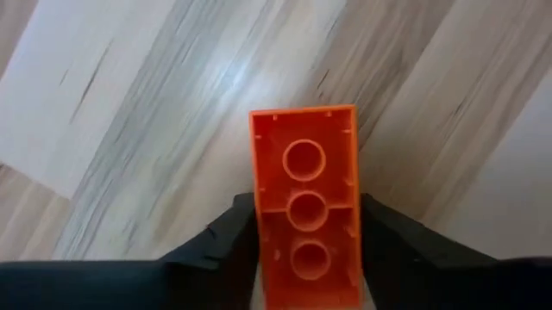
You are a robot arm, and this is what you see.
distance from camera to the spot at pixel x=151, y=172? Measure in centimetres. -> approx. 9.8 centimetres
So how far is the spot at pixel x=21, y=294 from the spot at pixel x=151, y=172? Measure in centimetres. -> approx. 6.4 centimetres
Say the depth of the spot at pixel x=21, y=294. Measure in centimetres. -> approx. 3.6 centimetres
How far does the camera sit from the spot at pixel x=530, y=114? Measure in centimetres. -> approx. 9.2 centimetres
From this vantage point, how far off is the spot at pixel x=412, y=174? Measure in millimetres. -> approx. 96 millimetres
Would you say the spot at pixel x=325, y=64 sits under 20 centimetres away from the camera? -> yes
